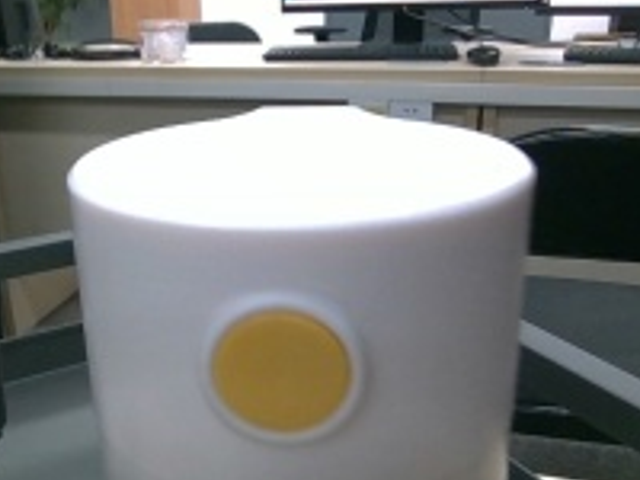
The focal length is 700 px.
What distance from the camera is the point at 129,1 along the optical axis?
363.9 cm

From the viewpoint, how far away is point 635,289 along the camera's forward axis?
1.259m

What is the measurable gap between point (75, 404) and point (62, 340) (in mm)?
38

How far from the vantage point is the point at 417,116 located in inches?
56.28

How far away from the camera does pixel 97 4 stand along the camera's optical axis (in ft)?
12.283

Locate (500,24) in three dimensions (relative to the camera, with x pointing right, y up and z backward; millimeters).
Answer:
(435, 523, -1728)

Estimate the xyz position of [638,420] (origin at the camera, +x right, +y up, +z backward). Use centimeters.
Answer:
(10.8, -6.2, -24.5)

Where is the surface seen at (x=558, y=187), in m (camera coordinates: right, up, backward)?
(0.263, 0.058, -0.793)

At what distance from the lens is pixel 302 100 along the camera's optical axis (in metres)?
1.479

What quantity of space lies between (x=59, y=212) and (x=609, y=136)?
1.311 m

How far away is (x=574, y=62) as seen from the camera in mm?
1475

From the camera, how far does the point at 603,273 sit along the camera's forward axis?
131.1 centimetres

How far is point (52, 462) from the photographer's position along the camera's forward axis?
0.933 ft

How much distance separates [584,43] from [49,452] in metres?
1.625

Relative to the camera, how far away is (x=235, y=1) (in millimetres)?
3758
